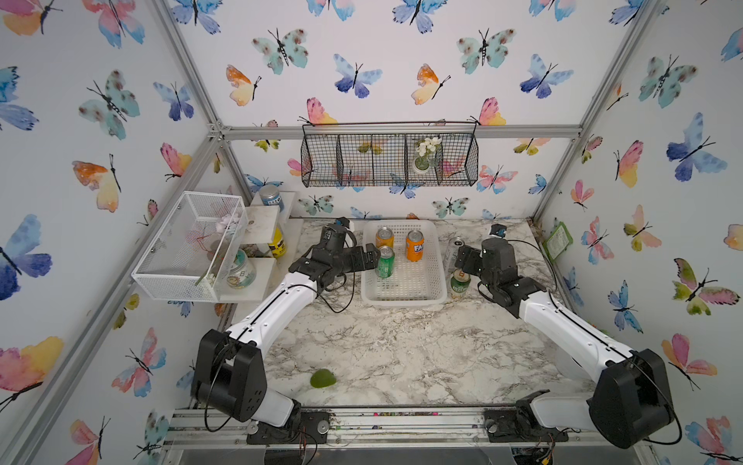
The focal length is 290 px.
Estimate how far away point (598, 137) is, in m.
0.912
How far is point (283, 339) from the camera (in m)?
0.910
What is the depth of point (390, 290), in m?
1.013
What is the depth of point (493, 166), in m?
1.082
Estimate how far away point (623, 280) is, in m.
0.812
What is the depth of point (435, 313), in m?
0.966
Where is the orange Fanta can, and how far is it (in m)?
(415, 239), 1.016 m
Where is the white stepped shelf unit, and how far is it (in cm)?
(284, 219), 102.1 cm
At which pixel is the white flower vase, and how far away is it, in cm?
(427, 150), 90.9 cm
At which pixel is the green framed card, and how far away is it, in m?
(560, 238), 1.103 m
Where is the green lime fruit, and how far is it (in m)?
(325, 376), 0.821 m
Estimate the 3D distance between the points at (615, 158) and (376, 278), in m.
0.814
